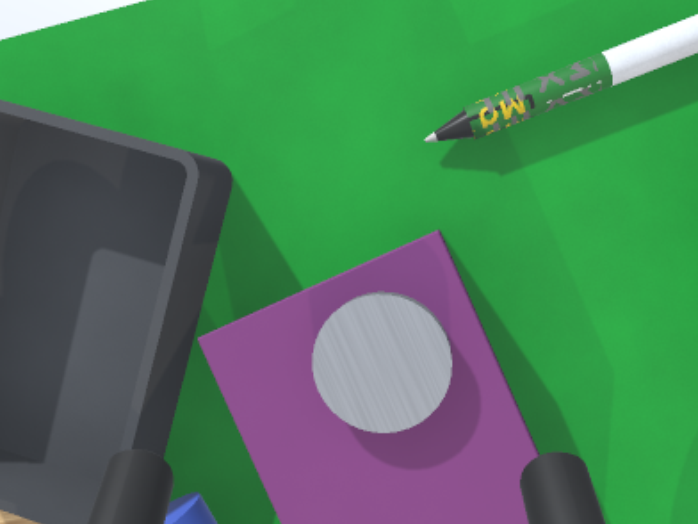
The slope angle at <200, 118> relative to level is 0 degrees.
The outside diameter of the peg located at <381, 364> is 43 millimeters.
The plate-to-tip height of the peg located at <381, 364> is 9 millimeters.
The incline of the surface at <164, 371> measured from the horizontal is 90 degrees.
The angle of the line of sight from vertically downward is 8 degrees.
